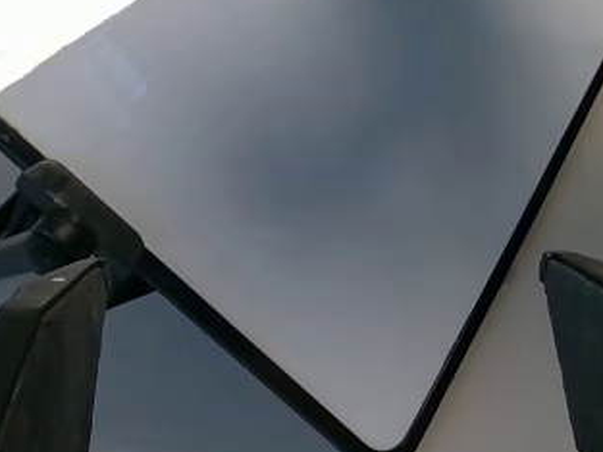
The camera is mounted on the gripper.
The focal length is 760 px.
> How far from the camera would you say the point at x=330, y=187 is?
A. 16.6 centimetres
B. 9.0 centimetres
B
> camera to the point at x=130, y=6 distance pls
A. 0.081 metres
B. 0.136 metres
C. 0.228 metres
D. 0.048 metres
A
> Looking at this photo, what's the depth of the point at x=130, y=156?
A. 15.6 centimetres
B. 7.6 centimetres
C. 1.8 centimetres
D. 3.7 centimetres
B
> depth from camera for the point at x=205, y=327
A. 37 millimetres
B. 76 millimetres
B
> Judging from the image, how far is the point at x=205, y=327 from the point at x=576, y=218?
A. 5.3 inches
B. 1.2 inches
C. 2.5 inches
C
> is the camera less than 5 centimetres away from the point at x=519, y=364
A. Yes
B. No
B
